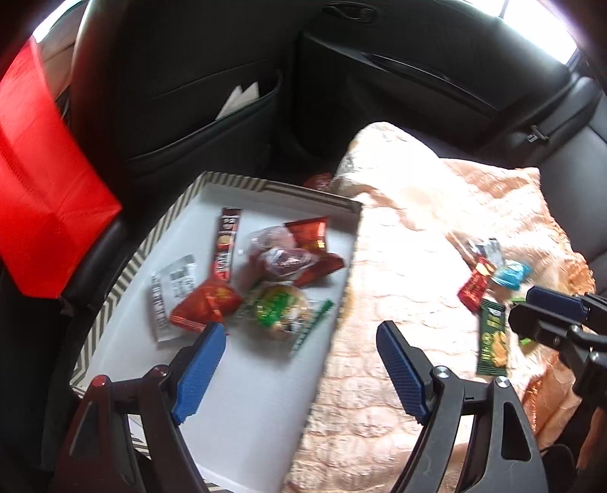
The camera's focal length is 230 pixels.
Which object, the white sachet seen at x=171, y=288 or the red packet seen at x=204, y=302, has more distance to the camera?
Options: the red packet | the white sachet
the white sachet
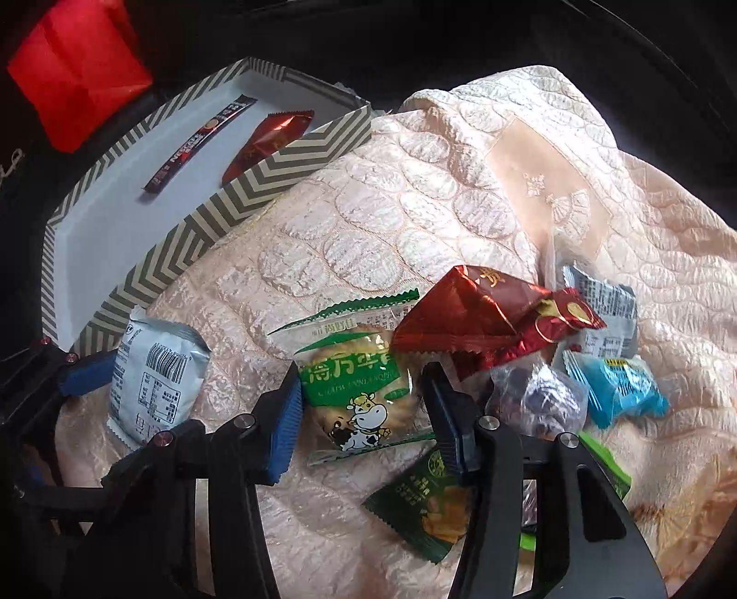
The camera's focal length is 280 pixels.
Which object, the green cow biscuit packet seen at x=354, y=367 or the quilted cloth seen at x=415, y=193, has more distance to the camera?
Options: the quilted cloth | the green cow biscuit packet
the quilted cloth
